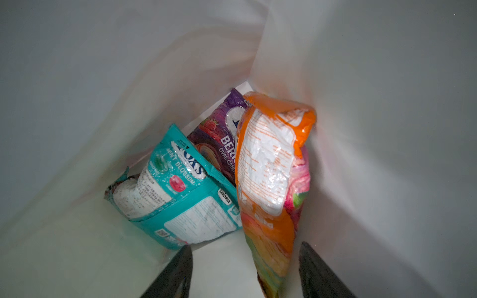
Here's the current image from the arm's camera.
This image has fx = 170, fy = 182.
| the teal packet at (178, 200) horizontal side vs hand | Left. |
| the teal packet along-axis distance ahead of gripper | 59mm. |
